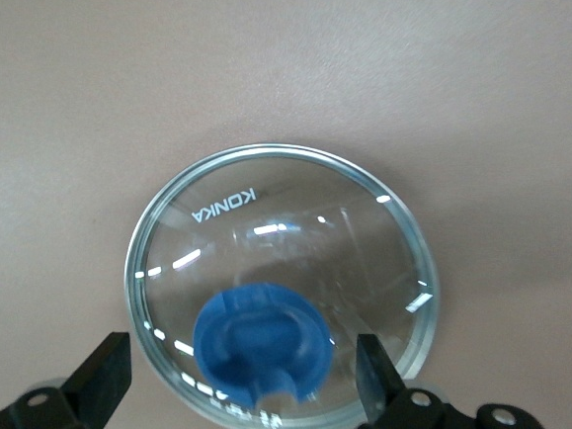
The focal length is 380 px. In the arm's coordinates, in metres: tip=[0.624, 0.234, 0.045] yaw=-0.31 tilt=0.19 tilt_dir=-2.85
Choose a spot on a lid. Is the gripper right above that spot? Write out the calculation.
Lid: pixel (274, 253)
Where the gripper would land: (247, 335)
Gap right in the image ≈ 0.005 m
Gap up in the image ≈ 0.021 m
Image right, in the arm's axes = (cos(yaw), sin(yaw)) = (cos(-0.31), sin(-0.31)) = (0.952, -0.305)
Image up, in the arm's axes = (-sin(yaw), cos(yaw)) = (0.305, 0.952)
Move = gap right × image right + gap up × image up = 0.005 × (0.952, -0.305) + 0.021 × (0.305, 0.952) = (0.011, 0.018) m
New position = tip + move = (0.624, 0.234) + (0.011, 0.018) = (0.635, 0.252) m
Distance to move = √(0.011² + 0.018²) = 0.021 m
Lined up (within 0.02 m)? 0.021 ≥ 0.02, so no
